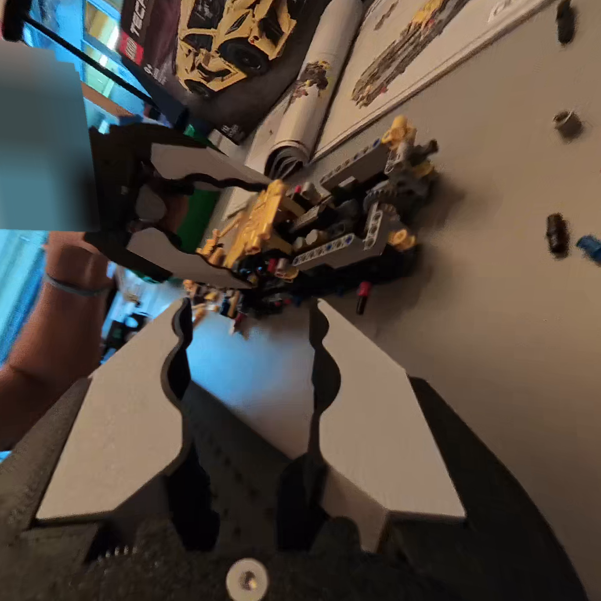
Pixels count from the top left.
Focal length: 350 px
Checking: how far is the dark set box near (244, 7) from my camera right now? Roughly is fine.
about 52 cm
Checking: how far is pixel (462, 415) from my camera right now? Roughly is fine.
about 15 cm
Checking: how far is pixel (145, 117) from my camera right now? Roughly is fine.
about 382 cm
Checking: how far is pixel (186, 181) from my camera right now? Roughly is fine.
about 28 cm
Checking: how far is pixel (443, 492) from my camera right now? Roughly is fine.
about 7 cm
